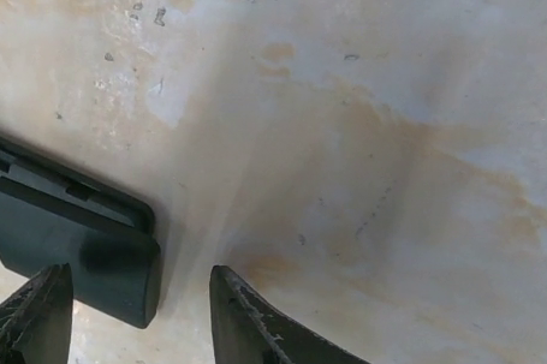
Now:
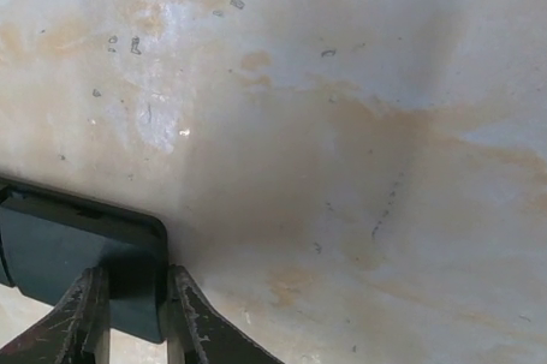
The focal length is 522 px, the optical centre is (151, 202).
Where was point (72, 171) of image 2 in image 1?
[67, 132]
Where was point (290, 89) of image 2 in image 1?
[307, 85]
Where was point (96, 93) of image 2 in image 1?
[109, 57]
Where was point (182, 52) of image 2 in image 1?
[207, 31]
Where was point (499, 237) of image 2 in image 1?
[470, 250]
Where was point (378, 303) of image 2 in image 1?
[348, 298]
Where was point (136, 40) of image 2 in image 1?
[162, 11]
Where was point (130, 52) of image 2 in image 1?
[153, 22]
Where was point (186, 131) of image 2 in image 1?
[196, 109]
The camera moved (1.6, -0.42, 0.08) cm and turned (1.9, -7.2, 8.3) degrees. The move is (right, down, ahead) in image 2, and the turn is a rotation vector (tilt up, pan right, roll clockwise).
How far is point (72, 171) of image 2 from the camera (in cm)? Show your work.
Match in image 1: (67, 132)
Lens distortion: small
With the camera's turn undone = (67, 132) rotated by (-1.9, 7.2, -8.3) degrees = (125, 158)
Shift in x = 125 − 72 = 53 px
Pixels from centre = 125 − 151 = -26 px
Depth = (focal length × move right − pixels from centre × move ahead) ÷ shift = (522 × 1.6 − (-26) × 0.08) ÷ 53 = (835.2 − (-2.08)) ÷ 53 = 837.28 ÷ 53 = 15.8 cm
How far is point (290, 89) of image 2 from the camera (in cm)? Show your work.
Match in image 1: (307, 85)
Lens distortion: small
With the camera's turn undone = (307, 85) rotated by (-1.9, 7.2, -8.3) degrees = (361, 71)
Shift in x = 361 − 290 = 71 px
Pixels from centre = 361 − 151 = 210 px
Depth = (focal length × move right − pixels from centre × move ahead) ÷ shift = (522 × 1.6 − 210 × 0.08) ÷ 71 = (835.2 − 16.8) ÷ 71 = 818.4 ÷ 71 = 11.5 cm
